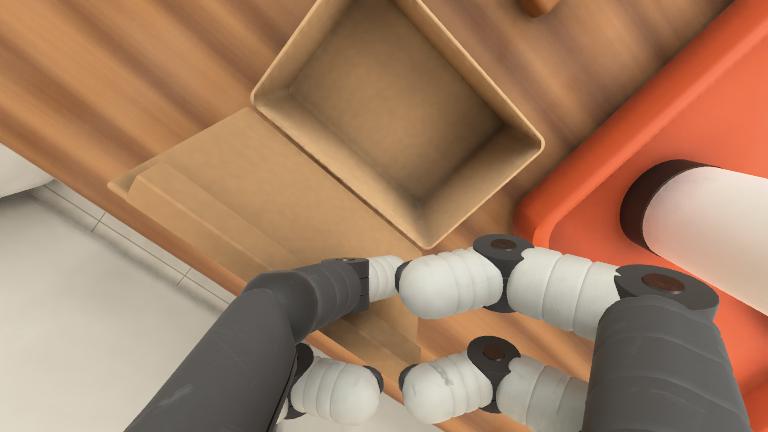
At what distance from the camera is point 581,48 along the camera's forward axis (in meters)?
0.237

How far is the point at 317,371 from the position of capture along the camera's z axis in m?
0.102

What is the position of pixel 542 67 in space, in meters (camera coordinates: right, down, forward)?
(0.111, -0.104, 0.239)

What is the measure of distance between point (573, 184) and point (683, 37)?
0.429ft

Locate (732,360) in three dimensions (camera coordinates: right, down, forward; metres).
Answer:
(0.343, 0.142, 0.336)

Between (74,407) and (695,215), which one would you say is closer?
(695,215)

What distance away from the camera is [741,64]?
0.783ft

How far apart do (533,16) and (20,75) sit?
0.337m

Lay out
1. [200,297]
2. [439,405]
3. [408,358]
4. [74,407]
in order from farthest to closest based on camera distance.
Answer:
[200,297], [74,407], [408,358], [439,405]

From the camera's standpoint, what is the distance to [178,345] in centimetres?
101.1

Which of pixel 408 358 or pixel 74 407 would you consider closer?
pixel 408 358

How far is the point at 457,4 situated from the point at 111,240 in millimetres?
1294

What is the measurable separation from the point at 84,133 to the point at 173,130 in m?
0.060

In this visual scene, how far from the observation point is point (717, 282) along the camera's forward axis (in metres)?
0.206

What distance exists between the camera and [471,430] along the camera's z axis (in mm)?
360

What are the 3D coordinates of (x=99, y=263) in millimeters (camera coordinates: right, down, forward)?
(-855, 143, 1026)

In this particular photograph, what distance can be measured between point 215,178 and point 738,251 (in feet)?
0.874

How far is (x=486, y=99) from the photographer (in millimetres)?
218

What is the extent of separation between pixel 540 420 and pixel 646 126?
0.207m

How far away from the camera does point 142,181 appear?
3.82 inches

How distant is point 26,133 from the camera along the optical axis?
0.235 metres

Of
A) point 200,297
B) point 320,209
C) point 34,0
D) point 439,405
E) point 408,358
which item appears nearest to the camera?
point 439,405
